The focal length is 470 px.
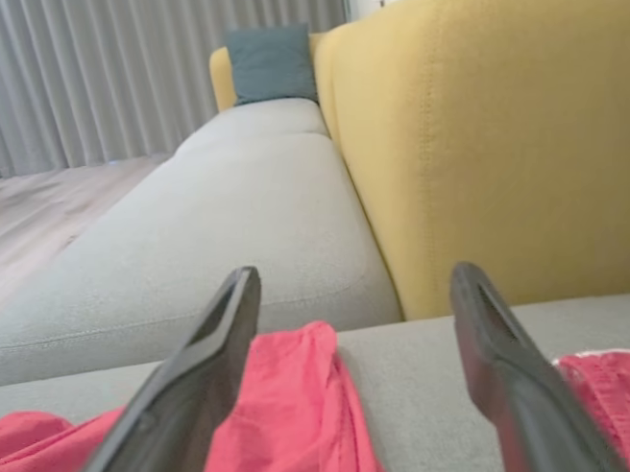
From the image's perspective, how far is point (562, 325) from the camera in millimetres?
396

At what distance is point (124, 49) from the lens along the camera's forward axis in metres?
3.501

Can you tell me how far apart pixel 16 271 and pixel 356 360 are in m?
1.838

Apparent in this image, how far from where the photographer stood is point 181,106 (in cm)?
365.1

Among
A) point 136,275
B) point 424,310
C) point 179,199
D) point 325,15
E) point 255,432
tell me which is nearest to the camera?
point 255,432

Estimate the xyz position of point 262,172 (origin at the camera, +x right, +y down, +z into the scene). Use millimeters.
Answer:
(-117, -144, 1086)

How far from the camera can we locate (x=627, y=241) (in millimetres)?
514

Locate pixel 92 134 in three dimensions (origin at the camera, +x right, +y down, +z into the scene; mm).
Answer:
(-1674, -765, 3706)

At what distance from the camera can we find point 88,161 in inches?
148.66

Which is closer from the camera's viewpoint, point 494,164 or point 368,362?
point 368,362

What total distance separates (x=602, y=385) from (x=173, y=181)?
1.036 metres

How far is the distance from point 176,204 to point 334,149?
628 mm

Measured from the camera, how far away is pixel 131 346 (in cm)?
59.3

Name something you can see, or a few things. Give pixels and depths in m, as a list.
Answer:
- yellow backrest [502,127]: 0.464 m

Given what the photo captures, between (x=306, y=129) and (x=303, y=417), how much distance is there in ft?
4.803

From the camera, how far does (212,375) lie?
0.082 m

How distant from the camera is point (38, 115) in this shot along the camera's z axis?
363.8cm

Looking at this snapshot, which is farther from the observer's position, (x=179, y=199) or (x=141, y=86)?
(x=141, y=86)
